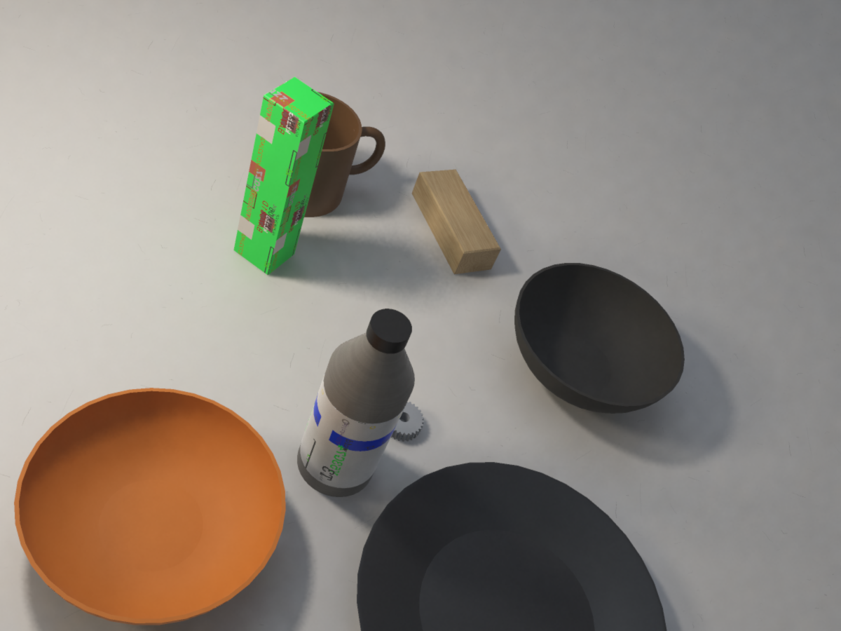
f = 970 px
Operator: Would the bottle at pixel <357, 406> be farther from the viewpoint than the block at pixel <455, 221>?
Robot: no
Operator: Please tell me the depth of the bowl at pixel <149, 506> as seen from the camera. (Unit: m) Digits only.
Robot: 0.733
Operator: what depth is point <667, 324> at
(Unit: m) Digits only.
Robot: 0.948
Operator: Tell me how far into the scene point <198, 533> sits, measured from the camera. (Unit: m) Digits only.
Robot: 0.731
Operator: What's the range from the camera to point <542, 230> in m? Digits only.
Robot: 1.068
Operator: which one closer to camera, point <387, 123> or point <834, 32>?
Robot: point <387, 123>
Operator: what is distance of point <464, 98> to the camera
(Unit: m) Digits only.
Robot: 1.182
